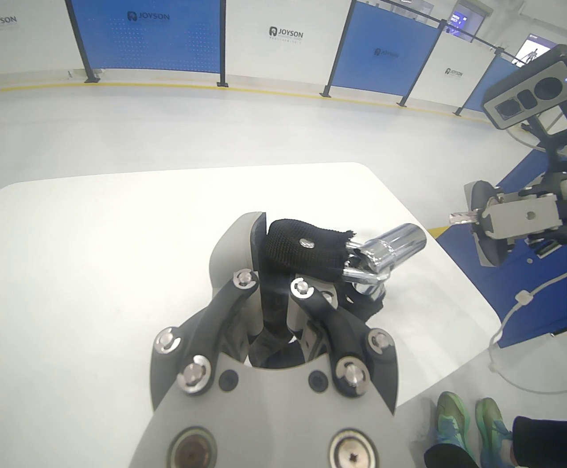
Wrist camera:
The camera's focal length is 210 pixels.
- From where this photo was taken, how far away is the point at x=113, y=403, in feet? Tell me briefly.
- 0.8 feet.
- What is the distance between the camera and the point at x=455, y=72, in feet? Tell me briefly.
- 10.4 feet from the camera.
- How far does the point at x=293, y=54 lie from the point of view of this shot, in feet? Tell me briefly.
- It's about 8.7 feet away.
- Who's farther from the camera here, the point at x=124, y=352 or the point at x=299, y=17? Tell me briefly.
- The point at x=299, y=17, by depth.
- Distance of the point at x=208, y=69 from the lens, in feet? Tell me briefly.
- Roughly 8.4 feet.
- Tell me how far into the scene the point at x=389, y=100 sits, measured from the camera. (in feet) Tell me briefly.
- The depth is 11.0 feet.
